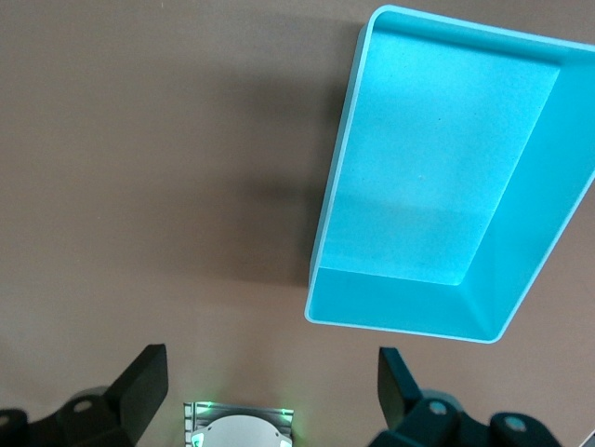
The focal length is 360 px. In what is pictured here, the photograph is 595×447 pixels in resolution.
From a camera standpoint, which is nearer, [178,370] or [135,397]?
[135,397]

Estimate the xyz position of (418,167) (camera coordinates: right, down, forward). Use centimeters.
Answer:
(14.2, -6.9, 43.0)

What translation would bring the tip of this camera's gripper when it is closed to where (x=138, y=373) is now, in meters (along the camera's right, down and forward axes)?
(-0.046, -0.008, -0.039)

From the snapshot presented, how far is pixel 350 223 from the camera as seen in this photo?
1.529ft

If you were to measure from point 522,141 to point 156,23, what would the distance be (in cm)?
41.9

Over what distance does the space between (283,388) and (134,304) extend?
28.6cm

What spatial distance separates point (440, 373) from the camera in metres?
0.603

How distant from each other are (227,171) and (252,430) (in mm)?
465

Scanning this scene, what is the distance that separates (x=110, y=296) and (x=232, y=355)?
8.15 inches

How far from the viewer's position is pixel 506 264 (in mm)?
428

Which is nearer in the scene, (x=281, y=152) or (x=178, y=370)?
(x=281, y=152)

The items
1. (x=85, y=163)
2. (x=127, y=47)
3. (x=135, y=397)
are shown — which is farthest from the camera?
(x=85, y=163)

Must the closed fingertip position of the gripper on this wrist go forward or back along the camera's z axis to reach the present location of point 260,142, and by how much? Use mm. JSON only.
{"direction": "forward", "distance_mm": 251}

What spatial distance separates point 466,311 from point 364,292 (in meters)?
0.137

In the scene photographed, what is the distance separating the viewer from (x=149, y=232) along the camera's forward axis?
47.0cm

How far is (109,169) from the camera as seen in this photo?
1.404 ft

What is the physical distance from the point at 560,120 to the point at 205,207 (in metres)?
0.408

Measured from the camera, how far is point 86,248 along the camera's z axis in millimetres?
481

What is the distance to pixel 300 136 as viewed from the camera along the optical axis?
412 millimetres

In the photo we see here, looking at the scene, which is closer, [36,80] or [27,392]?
[36,80]

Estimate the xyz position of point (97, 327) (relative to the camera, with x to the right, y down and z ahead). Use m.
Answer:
(-0.312, 0.157, 0.549)

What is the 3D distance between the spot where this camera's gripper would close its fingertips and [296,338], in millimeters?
416

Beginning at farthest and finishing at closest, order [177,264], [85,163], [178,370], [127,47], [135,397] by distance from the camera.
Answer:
1. [178,370]
2. [177,264]
3. [85,163]
4. [127,47]
5. [135,397]

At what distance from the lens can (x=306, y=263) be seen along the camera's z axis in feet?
1.623

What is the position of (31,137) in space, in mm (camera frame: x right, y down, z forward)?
(-309, -101, 410)

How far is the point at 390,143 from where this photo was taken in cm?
41.6

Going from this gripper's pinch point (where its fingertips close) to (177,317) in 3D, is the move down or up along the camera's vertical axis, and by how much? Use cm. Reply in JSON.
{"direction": "down", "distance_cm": 7.9}
